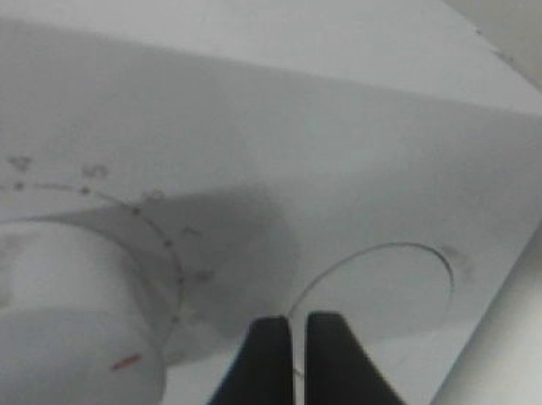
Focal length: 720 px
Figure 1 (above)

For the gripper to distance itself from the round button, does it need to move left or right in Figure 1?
right
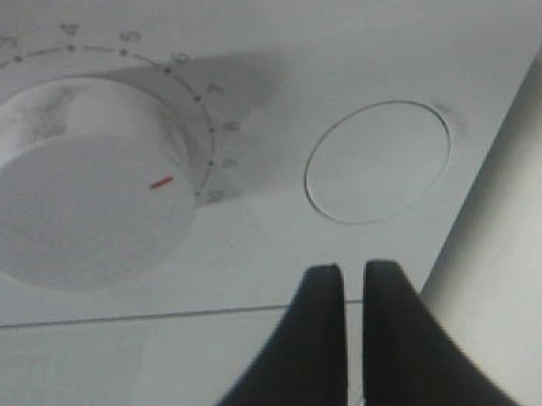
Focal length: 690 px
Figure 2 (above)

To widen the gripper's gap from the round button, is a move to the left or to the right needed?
left
